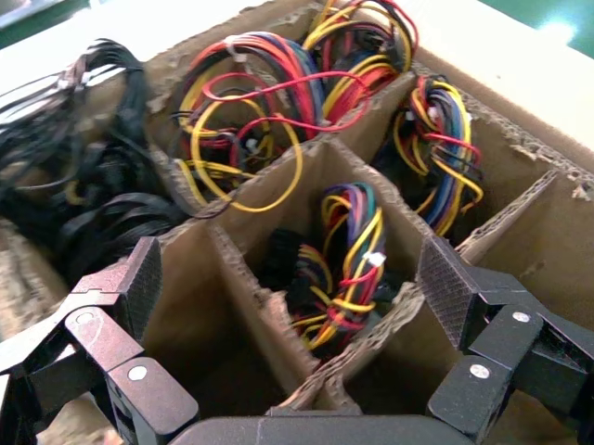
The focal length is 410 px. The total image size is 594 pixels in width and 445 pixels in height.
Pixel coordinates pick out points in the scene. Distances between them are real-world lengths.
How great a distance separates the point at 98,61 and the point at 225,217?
0.398ft

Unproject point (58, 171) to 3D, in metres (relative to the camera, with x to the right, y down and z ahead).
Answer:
(-0.130, -0.028, 0.210)

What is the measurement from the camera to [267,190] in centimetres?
21.7

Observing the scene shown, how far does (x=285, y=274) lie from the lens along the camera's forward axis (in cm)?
26.8

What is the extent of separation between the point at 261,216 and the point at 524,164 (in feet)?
0.47

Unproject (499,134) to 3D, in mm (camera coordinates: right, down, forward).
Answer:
(109, -47, 227)

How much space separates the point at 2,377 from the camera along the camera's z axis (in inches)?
3.03

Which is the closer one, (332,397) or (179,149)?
(332,397)

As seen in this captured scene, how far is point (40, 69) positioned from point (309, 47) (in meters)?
0.64

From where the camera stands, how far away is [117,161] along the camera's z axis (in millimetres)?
212

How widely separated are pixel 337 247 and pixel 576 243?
0.13 m

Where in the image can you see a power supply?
(344, 269)

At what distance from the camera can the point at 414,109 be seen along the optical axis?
233 mm

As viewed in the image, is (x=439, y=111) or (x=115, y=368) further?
(x=439, y=111)

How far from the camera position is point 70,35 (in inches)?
27.74

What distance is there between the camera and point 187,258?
0.20 m

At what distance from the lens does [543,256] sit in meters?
0.25

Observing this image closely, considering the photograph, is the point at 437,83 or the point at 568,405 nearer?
the point at 568,405
